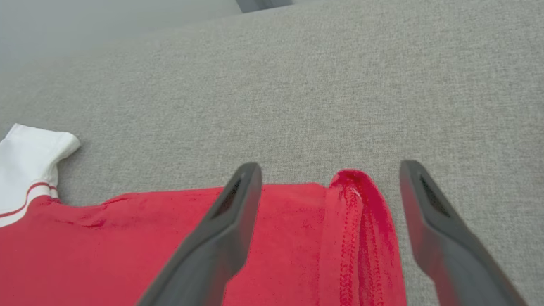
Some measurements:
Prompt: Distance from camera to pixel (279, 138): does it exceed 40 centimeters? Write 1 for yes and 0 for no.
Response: 0

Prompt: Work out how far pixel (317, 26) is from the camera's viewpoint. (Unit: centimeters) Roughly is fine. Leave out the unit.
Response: 32

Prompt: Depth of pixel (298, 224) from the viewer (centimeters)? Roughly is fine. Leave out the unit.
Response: 21

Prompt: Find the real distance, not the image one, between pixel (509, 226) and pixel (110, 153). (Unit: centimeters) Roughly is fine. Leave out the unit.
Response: 31

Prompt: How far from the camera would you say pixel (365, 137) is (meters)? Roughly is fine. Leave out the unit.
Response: 0.23

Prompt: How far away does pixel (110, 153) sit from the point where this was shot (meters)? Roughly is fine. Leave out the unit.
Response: 0.32

